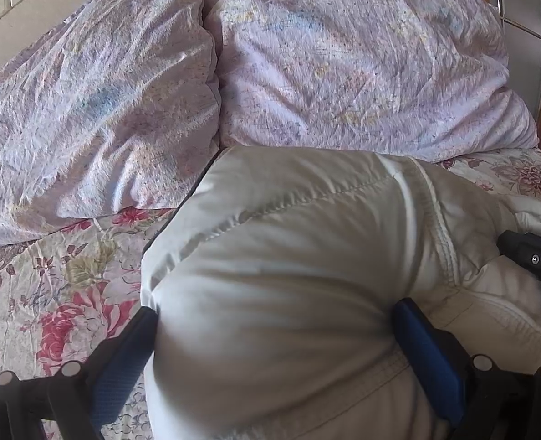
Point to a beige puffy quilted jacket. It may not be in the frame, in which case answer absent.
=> (x=278, y=280)
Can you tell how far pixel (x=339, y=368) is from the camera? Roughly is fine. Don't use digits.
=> Eight centimetres
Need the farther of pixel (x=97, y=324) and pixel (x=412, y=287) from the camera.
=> Pixel (x=97, y=324)
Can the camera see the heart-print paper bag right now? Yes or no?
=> No
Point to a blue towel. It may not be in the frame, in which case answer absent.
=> absent
